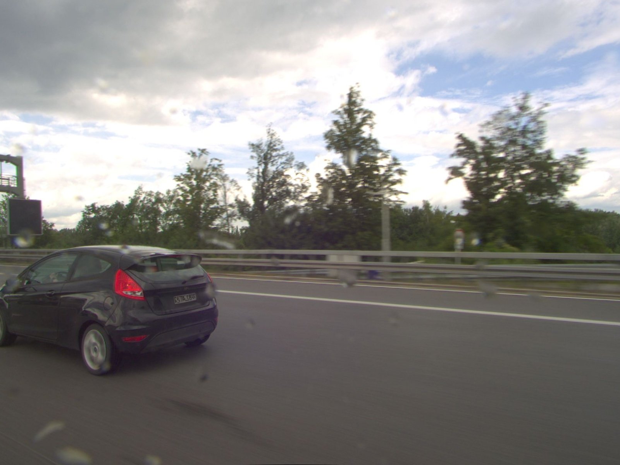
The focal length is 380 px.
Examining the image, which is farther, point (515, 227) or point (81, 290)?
point (515, 227)

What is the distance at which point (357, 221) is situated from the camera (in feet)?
102

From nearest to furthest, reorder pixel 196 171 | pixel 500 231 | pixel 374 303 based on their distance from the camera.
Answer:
pixel 374 303 < pixel 500 231 < pixel 196 171

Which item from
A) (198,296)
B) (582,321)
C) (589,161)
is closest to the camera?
(198,296)

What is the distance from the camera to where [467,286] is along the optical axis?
13.2 meters

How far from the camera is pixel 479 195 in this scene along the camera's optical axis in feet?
89.7

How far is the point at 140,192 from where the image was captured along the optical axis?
55.2 m

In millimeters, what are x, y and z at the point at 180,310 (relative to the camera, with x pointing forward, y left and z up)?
(3612, 1254, -724)

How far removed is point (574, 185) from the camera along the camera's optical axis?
28.7m

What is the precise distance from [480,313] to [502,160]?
25661 mm

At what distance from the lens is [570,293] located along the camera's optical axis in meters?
11.5

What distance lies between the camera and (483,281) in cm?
1322

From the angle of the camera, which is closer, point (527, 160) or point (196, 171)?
point (527, 160)

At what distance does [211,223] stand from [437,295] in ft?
106

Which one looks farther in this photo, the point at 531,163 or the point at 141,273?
the point at 531,163

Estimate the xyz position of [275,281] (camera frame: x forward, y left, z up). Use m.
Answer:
(15.33, 1.42, -1.89)

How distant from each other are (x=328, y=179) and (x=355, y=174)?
14.5 ft

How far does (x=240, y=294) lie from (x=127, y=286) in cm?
128

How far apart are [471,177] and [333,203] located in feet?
33.3

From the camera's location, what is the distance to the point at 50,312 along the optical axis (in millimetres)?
4677

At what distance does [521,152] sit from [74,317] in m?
30.2

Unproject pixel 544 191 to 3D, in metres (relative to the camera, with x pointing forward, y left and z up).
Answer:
(28.23, -16.76, 2.83)

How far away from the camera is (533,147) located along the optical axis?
30330 millimetres
